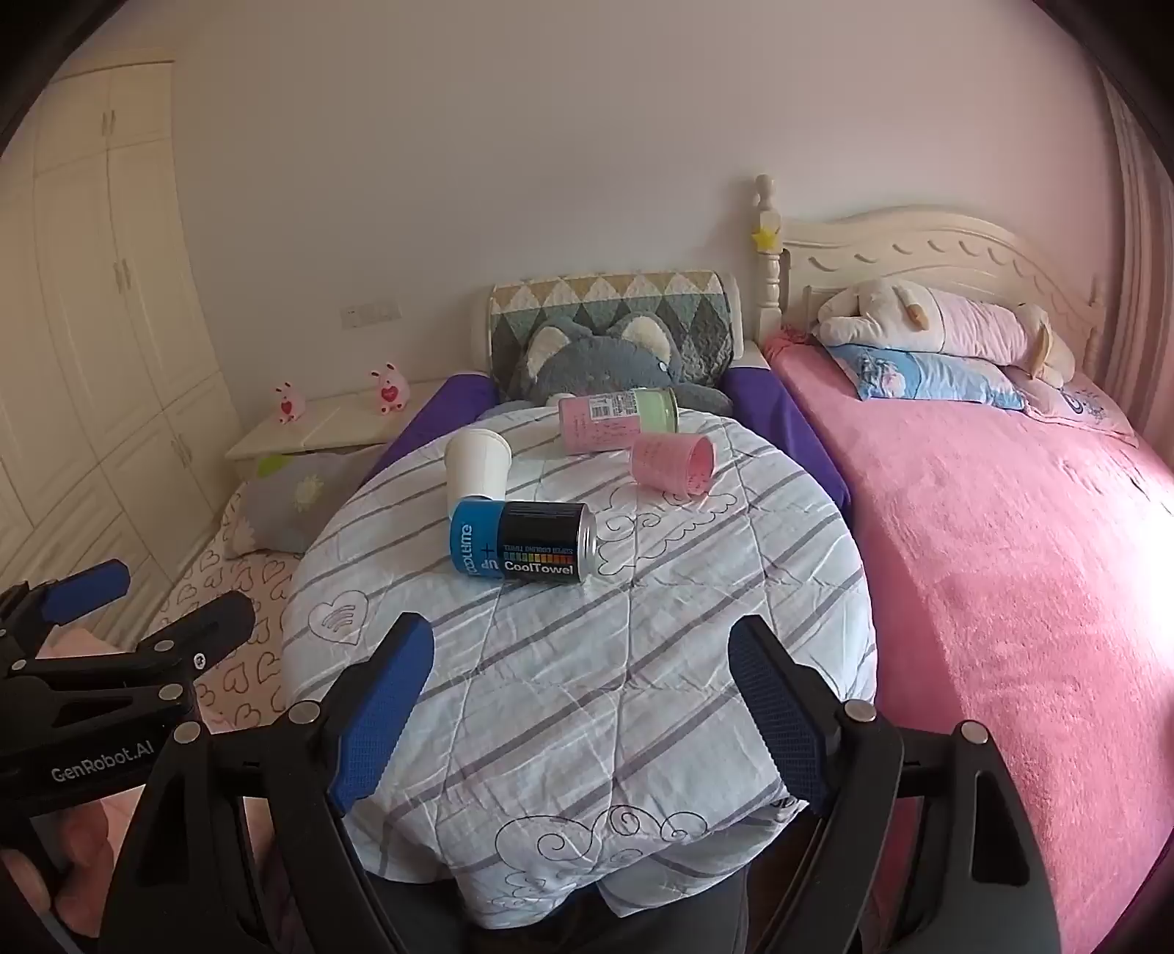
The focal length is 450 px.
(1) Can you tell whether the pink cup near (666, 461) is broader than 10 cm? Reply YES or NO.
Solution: NO
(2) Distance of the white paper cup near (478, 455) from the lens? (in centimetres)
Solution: It's about 44.5 cm away.
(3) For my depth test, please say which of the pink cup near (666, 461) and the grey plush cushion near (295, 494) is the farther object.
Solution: The grey plush cushion, it's more distant.
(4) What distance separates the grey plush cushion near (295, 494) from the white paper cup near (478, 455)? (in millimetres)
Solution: That's roughly 983 mm.
